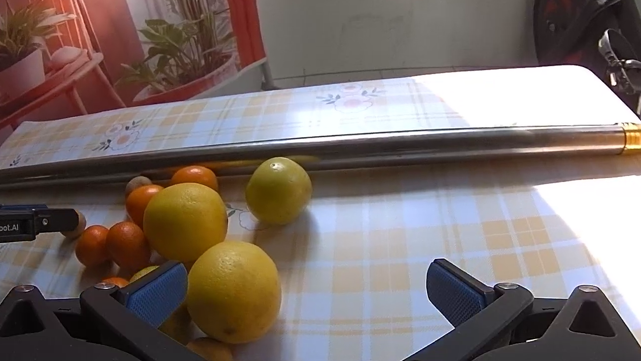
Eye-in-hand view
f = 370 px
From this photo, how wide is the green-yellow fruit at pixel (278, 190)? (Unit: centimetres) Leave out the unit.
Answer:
4.2
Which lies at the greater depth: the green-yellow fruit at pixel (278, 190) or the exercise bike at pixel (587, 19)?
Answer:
exercise bike
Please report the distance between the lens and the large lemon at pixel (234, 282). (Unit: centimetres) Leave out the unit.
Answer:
18.2
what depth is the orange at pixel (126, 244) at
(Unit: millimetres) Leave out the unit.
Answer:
238
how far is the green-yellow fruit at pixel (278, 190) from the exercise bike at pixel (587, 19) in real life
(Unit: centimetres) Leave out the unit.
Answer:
99.4
